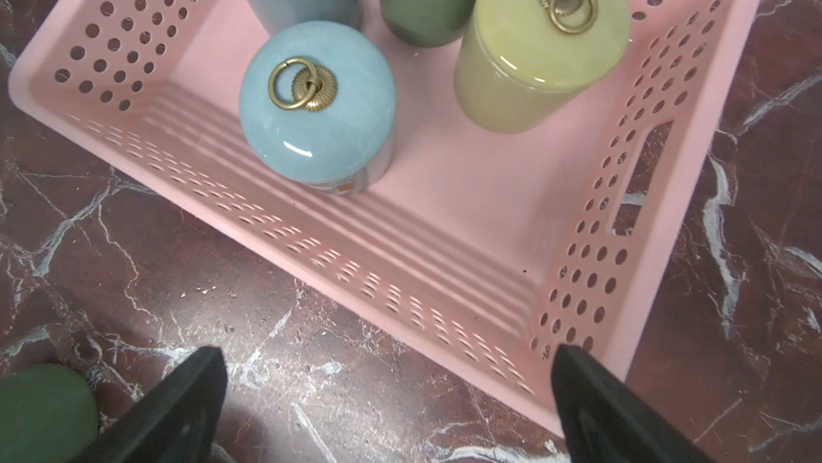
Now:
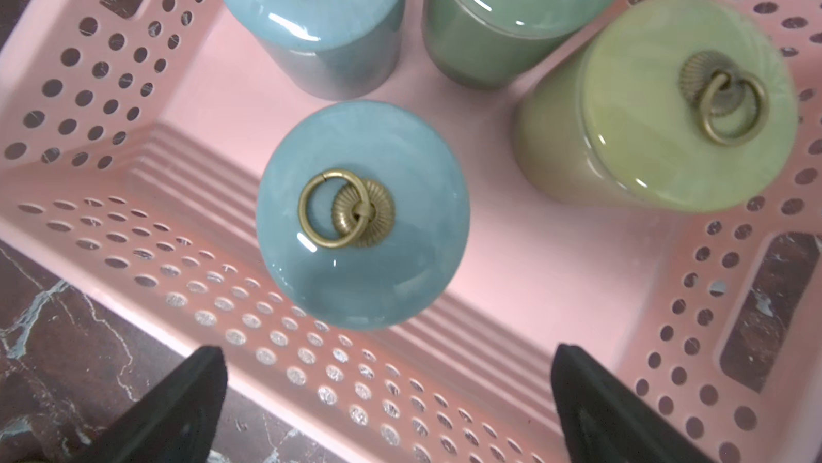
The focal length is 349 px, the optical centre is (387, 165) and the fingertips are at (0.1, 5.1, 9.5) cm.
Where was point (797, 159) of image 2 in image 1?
[664, 72]
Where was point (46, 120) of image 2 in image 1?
[85, 56]
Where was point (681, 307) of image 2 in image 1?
[591, 205]
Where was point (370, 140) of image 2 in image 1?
[320, 41]
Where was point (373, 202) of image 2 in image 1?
[320, 77]
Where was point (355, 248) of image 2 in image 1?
[307, 110]
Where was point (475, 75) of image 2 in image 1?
[417, 29]
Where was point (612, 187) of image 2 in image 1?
[508, 84]
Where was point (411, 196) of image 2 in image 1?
[349, 78]
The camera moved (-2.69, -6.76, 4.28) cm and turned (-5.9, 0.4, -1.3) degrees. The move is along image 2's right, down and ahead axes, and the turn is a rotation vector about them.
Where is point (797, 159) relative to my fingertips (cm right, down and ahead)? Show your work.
In image 1: (664, 72)
Lens distortion: small
With the camera's turn undone = (664, 72) rotated by (5.9, -0.4, 1.3) degrees = (672, 39)
Parallax in x = 672 − 797 = -125 px
Pixels from centre = 672 − 387 = 285 px
Depth = (focal length × move right − pixels from centre × move ahead) ÷ parallax = (349 × (-2.69) − 285 × 4.28) ÷ (-125) = (-938.81 − 1219.8) ÷ (-125) = -2158.61 ÷ (-125) = 17.3 cm
Right of the camera ≈ 20.5 cm
Down from the camera ≈ -0.2 cm
From the fingertips = (right, down, depth) − fingertips = (20.5, -0.2, 17.3) − (0.1, 5.1, 9.5) = (20.4, -5.3, 7.8) cm
Would the fingertips close on that exact spot? no
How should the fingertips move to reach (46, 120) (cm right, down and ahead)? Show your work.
In image 1: (85, 56)
Lens distortion: small
With the camera's turn undone = (85, 56) rotated by (5.9, -0.4, 1.3) degrees = (72, 7)
Parallax in y = 7 − 120 = -113 px
Pixels from centre = 7 − 165 = -158 px
Depth = (focal length × move down − pixels from centre × move ahead) ÷ parallax = (349 × (-6.76) − (-158) × 4.28) ÷ (-113) = (-2359.24 − (-676.24)) ÷ (-113) = -1683 ÷ (-113) = 14.9 cm
Right of the camera = (x − centre x) × depth ÷ focal length = (46 − 387) × 14.9 ÷ 349 = -14.6 cm
Down from the camera = (y − centre y) × depth ÷ focal length = (120 − 165) × 14.9 ÷ 349 = -1.9 cm
From the fingertips = (right, down, depth) − fingertips = (-14.6, -1.9, 14.9) − (0.1, 5.1, 9.5) = (-14.7, -7.0, 5.4) cm
Would the fingertips close on that exact spot? no
